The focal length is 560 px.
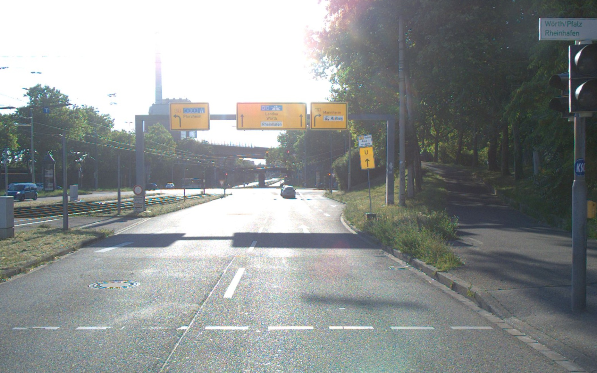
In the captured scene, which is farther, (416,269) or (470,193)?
(470,193)

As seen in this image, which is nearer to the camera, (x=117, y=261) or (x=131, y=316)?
(x=131, y=316)

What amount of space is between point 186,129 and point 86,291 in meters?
28.1

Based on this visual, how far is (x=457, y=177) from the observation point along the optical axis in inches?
2456

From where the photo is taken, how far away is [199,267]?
10898mm

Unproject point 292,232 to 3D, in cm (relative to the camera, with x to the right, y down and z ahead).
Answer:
(-19, 156, 1966)

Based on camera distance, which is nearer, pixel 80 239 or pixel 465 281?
pixel 465 281

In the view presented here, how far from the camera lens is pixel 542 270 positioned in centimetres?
920

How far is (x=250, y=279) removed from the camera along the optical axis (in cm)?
955

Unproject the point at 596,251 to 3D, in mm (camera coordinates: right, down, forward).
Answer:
(5973, 1244, 11124)

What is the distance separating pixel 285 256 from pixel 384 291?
494 centimetres

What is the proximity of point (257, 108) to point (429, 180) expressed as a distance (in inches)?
1106

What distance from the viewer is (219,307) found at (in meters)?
7.26

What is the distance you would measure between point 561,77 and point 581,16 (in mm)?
7839

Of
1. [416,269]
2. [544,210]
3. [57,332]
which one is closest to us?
[57,332]

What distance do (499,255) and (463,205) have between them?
21.0m

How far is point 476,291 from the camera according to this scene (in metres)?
7.81

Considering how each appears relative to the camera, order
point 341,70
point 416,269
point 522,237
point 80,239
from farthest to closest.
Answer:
point 341,70
point 80,239
point 522,237
point 416,269

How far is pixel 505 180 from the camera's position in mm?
47122

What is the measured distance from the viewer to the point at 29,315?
22.1ft

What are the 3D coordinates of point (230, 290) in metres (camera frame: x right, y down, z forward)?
(-1.03, 1.51, 8.55)

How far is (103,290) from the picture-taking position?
8512 millimetres

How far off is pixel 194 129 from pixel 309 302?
2929 centimetres
